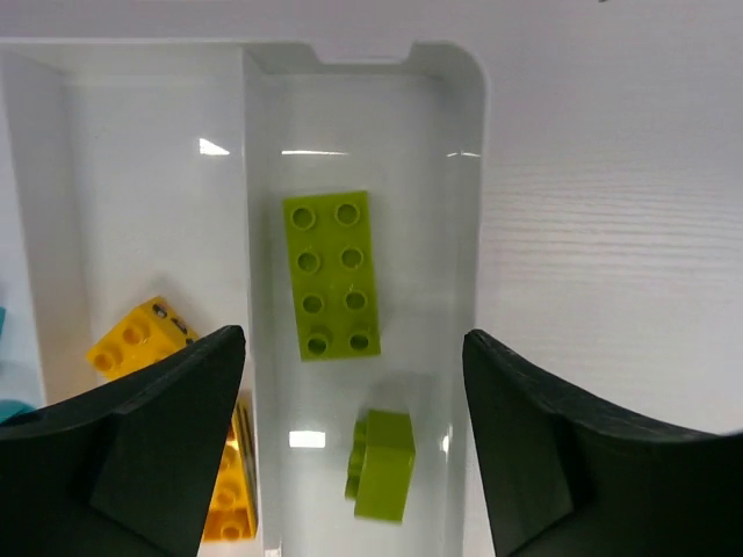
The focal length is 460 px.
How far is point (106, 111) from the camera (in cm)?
17.5
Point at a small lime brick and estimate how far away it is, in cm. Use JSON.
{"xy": [383, 465], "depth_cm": 16.8}
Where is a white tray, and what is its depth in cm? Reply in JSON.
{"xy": [463, 81], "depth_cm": 16.9}
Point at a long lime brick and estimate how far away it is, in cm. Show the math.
Location: (333, 275)
Edge pixels: (324, 195), (339, 358)
Apparent span = sqrt((339 - 324)^2 + (358 - 195)^2) = 164 px
True span: about 6.0 cm
Depth = focal length * true span / apparent span = 460 * 6.0 / 164 = 16.8 cm
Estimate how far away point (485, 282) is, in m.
0.19
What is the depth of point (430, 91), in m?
0.17
